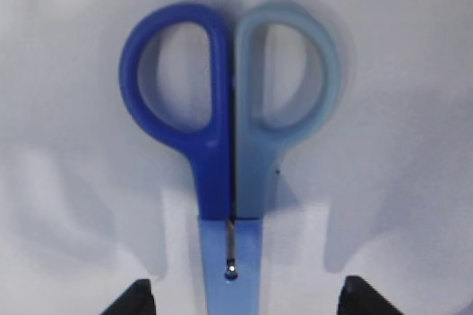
(1) Robot: what's my move to the blue scissors located at (233, 224) in my own frame, on all axes, in millimeters?
Solution: 3 mm left / 16 mm up / 8 mm forward
